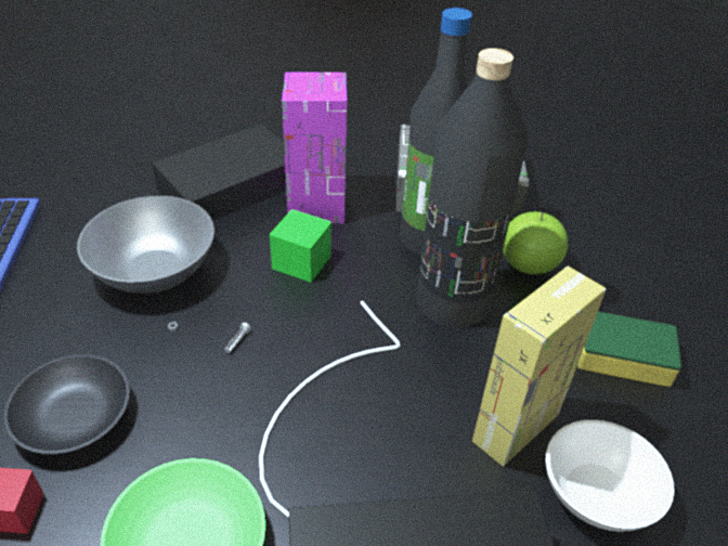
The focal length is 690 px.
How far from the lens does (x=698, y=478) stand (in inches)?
26.63

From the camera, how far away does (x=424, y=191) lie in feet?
2.74

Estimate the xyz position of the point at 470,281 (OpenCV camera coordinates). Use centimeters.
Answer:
(11.6, 0.9, 75.9)

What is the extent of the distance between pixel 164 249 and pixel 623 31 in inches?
41.53

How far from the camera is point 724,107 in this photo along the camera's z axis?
1.21 metres

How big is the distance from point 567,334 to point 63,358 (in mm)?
508

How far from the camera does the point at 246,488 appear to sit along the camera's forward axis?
61.7cm

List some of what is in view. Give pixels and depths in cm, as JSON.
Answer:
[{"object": "bowl", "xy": [609, 476], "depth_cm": 66.9}, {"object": "box", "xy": [315, 143], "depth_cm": 85.5}]

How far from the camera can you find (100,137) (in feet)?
3.57

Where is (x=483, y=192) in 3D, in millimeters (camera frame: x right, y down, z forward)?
(116, -78, 679)

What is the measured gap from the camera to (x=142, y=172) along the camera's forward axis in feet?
3.34

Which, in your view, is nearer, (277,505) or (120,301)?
(277,505)

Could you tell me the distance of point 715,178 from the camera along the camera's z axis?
1050 millimetres

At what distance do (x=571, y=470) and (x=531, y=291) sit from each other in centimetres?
24.9

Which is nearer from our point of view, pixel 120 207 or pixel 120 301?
pixel 120 301

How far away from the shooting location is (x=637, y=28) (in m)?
1.44

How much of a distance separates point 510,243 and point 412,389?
232mm
